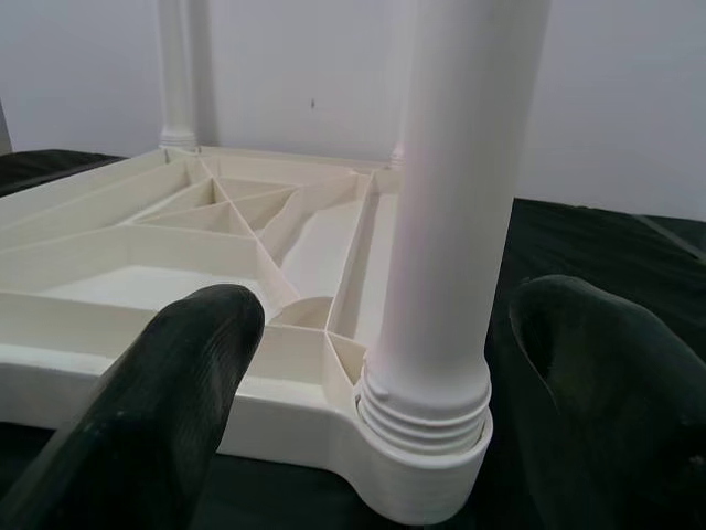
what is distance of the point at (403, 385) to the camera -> Around 15.1 cm.
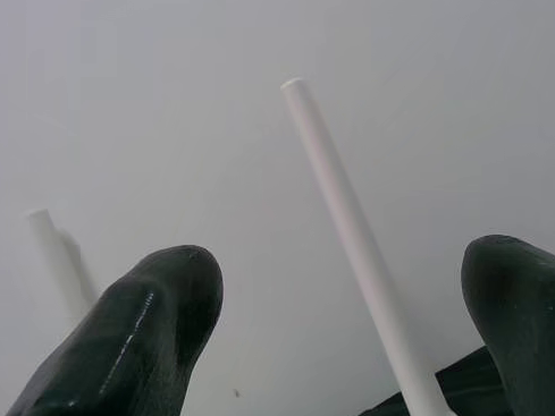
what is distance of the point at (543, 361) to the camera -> Around 7.2 cm.
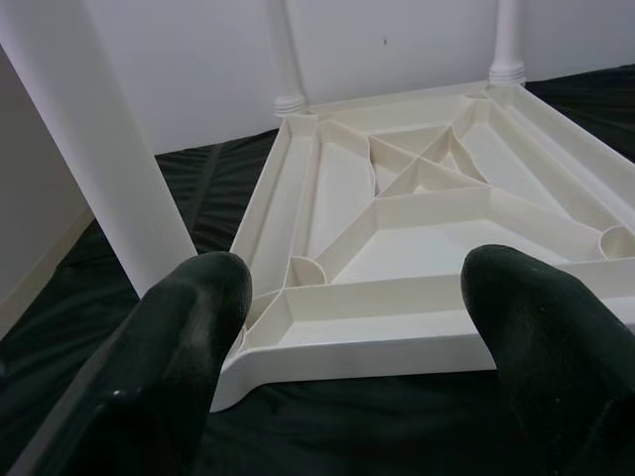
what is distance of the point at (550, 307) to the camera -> Around 7.0 cm.
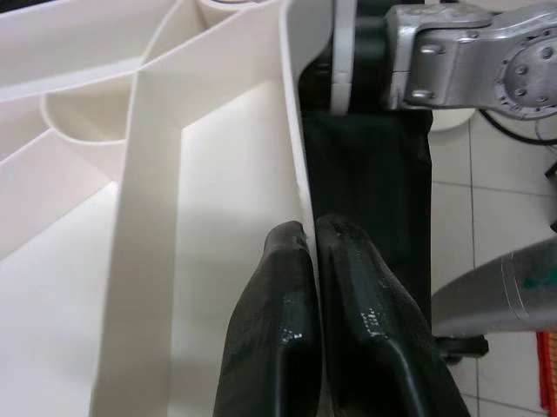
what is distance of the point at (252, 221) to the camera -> Around 13.5 cm.
